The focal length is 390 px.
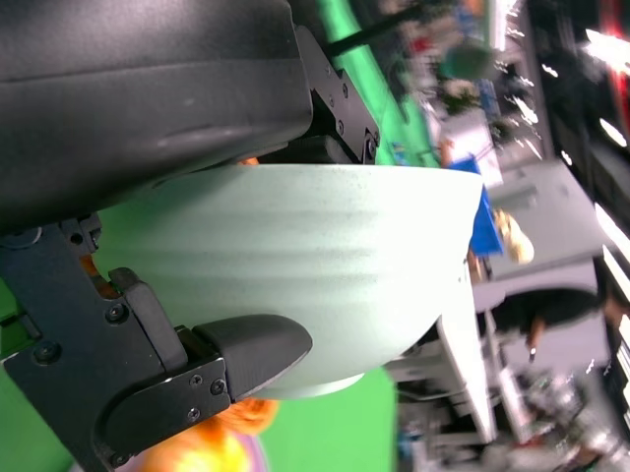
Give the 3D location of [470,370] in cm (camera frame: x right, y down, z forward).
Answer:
(50.6, 45.7, 131.9)

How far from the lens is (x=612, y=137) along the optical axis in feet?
14.57

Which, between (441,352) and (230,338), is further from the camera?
(441,352)

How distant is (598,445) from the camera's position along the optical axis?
1.82m

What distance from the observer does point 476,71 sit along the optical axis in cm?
132.1

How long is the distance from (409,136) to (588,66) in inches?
167.55

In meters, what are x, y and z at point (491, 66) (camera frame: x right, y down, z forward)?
(0.576, -0.580, 1.304)

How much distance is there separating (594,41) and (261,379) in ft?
17.77

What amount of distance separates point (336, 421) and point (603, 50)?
17.062ft

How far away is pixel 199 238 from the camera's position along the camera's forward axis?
9.8 cm

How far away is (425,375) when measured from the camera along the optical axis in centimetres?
125.9

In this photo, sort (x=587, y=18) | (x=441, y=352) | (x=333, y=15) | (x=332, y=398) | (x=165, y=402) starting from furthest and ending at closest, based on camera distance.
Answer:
(x=587, y=18) → (x=441, y=352) → (x=333, y=15) → (x=332, y=398) → (x=165, y=402)

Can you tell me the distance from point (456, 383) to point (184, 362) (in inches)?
51.49

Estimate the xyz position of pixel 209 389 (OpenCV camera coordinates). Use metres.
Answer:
(-0.025, 0.033, 0.084)

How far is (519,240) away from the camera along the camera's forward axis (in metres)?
0.99

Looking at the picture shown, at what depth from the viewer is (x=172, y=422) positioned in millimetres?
82

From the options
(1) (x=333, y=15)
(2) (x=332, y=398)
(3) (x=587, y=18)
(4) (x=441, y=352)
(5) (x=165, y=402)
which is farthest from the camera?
(3) (x=587, y=18)

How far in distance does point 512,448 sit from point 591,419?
0.57 meters

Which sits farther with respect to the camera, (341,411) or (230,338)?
(341,411)

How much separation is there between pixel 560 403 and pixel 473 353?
3.257 ft

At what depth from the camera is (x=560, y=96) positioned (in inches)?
177.25

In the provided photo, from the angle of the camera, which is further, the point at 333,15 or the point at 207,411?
the point at 333,15

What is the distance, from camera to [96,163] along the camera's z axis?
5.3cm
